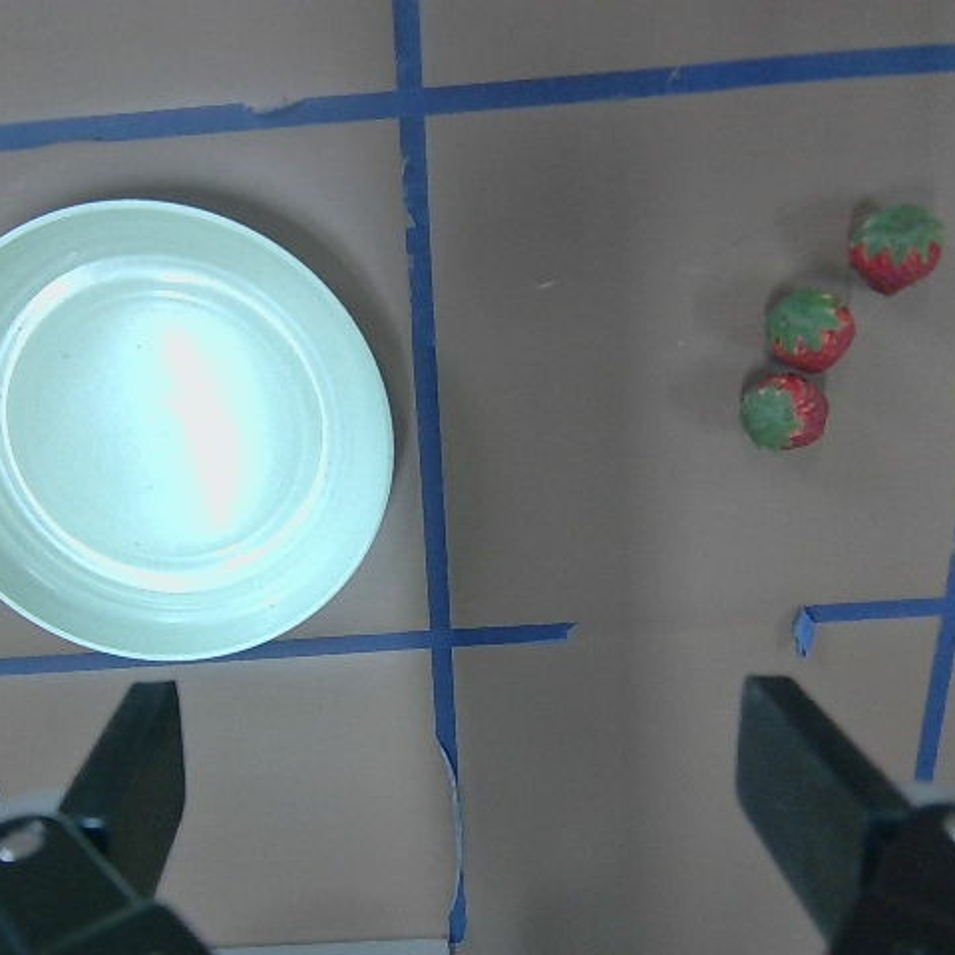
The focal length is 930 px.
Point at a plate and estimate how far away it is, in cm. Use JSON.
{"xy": [152, 432], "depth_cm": 39.6}
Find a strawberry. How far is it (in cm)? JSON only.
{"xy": [896, 247], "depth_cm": 34.6}
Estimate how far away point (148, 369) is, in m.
0.386
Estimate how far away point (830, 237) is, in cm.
37.1
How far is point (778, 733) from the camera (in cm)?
13.0
